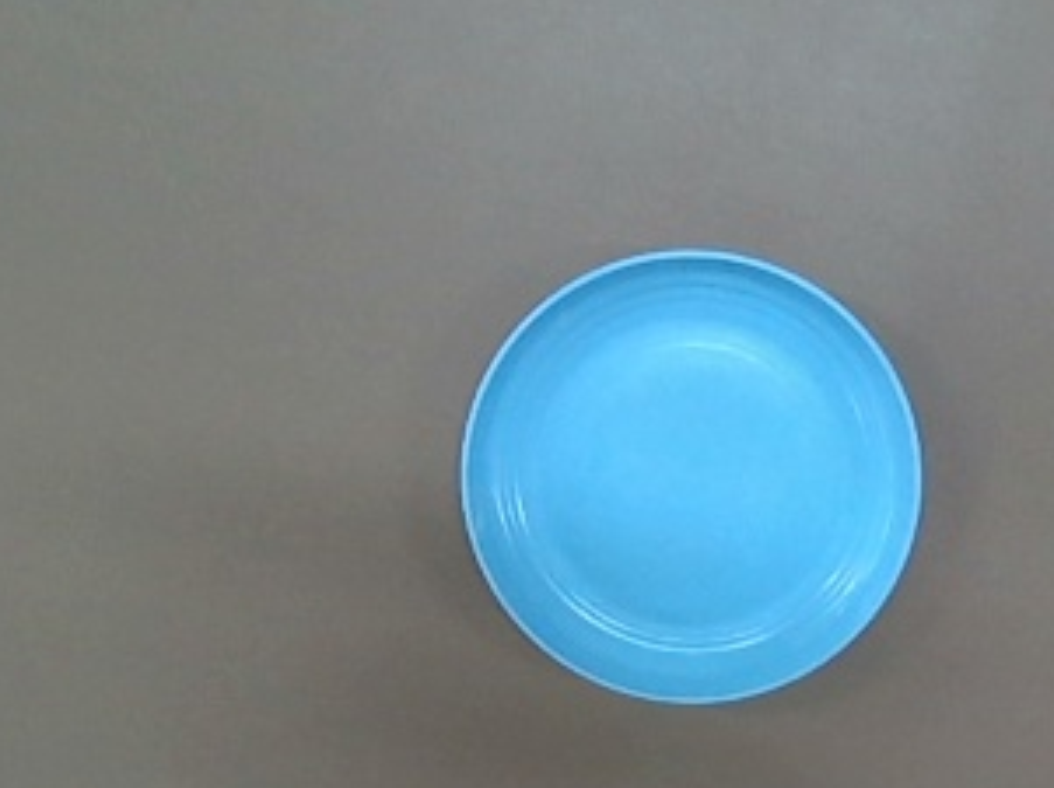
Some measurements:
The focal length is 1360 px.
- What does the blue plate measure across?
A) 7.7 in
B) 30.8 in
C) 15.4 in
- A
- I'd like the distance from the camera to the blue plate.
A) 42.8 in
B) 12.9 in
C) 77.9 in
D) 23.5 in
- D
